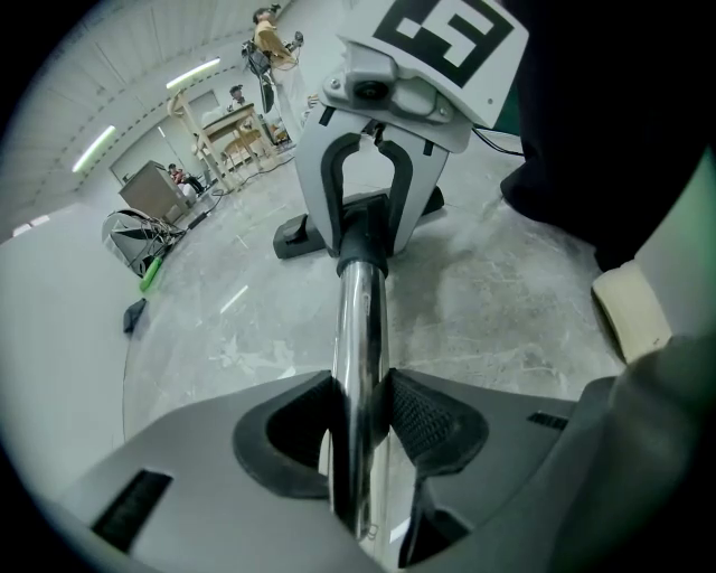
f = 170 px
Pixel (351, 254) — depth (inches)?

4.8in

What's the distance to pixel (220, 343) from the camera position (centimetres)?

18.9cm

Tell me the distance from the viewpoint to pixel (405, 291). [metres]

0.166m

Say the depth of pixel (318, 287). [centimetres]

20.0cm

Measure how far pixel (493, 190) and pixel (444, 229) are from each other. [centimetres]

15.9cm

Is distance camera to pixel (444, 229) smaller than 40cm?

yes

